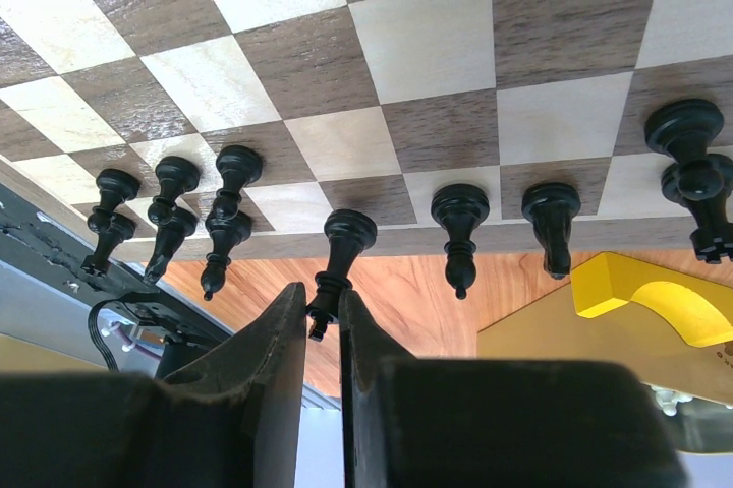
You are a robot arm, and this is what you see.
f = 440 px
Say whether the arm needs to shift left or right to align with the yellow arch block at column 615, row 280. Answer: right
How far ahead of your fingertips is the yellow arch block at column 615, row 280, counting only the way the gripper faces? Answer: 1.3 in
